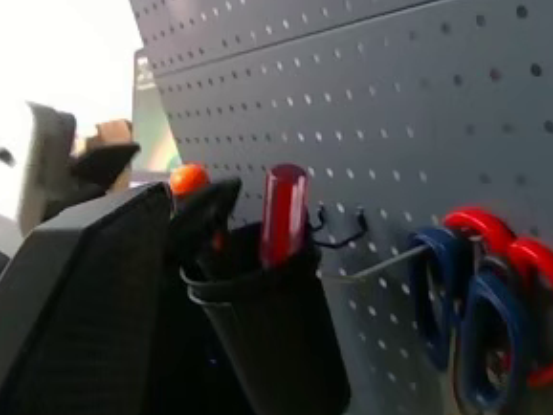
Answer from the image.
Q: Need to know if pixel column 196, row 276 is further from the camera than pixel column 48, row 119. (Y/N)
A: Y
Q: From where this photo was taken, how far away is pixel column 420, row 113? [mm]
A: It's 363mm away.
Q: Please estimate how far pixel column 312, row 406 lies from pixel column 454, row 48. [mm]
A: I'd say 239mm.
